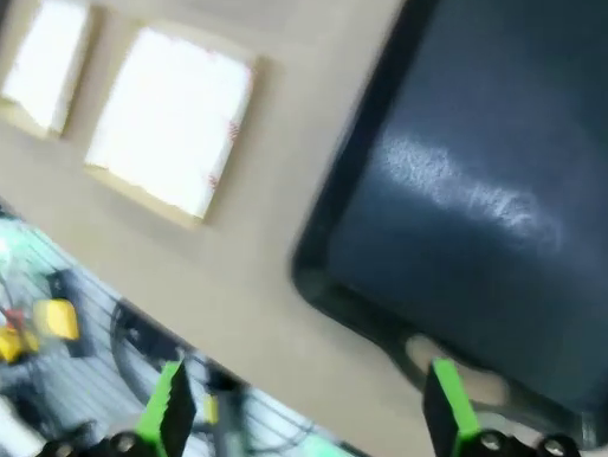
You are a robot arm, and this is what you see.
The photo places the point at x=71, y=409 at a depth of 67 cm.
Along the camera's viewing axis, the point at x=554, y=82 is 25 cm out.
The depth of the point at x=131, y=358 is 59 cm.
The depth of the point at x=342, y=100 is 30 cm.
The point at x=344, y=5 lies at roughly 29 cm from the camera.
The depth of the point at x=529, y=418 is 26 cm.
